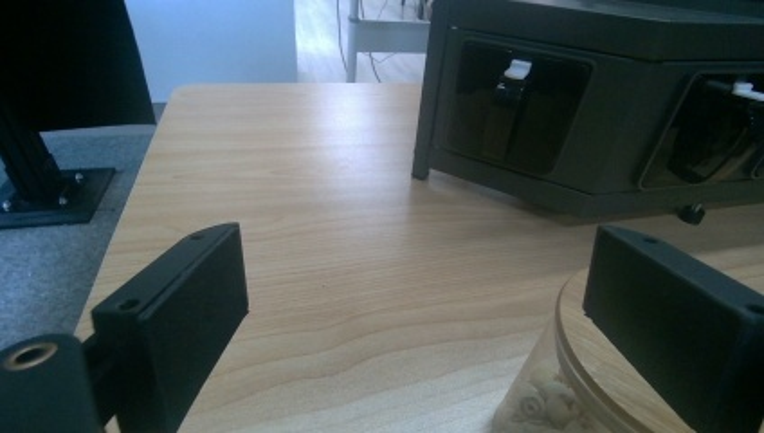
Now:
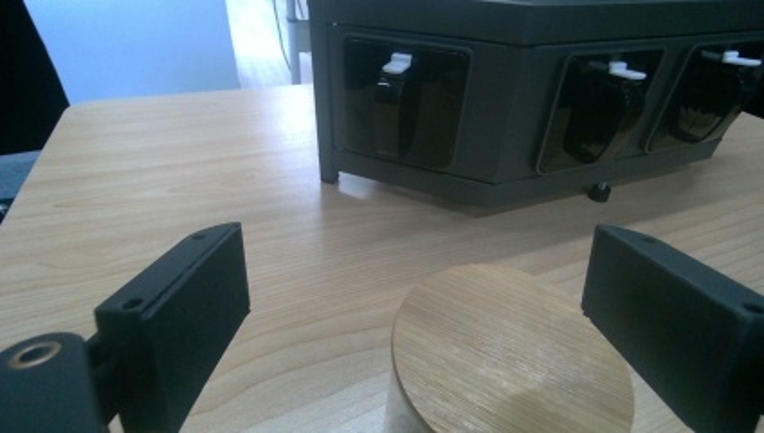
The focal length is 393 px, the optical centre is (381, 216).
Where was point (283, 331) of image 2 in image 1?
[390, 312]
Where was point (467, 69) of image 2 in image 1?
[587, 80]
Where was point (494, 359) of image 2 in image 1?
hidden
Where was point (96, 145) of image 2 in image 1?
[202, 124]
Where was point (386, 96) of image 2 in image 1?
[504, 100]
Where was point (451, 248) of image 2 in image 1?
[543, 253]
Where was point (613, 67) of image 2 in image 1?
[738, 88]
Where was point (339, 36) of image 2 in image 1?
[458, 40]
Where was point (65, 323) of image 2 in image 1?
hidden
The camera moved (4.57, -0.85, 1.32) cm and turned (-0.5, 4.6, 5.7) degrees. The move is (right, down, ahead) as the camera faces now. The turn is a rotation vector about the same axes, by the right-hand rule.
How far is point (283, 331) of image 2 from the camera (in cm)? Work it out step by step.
Same point in image 1: (390, 312)
Lens distortion: small
Corrected for the turn = (390, 312) rotated by (0.5, -4.6, -5.7) degrees = (368, 309)
Shift in x = 368 - 283 = 85 px
Pixels from centre = 368 - 381 = -13 px
Depth = (focal length * move right - pixels from centre * move ahead) / shift = (393 * 4.57 - (-13) * 1.32) / 85 = (1796.01 - (-17.16)) / 85 = 1813.17 / 85 = 21.3 cm
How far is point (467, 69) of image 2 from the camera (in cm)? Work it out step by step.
Same point in image 1: (587, 80)
Lens distortion: small
Corrected for the turn = (587, 80) rotated by (0.5, -4.6, -5.7) degrees = (535, 64)
Shift in x = 535 - 467 = 68 px
Pixels from centre = 535 - 381 = 154 px
Depth = (focal length * move right - pixels from centre * move ahead) / shift = (393 * 4.57 - 154 * 1.32) / 68 = (1796.01 - 203.28) / 68 = 1592.73 / 68 = 23.4 cm
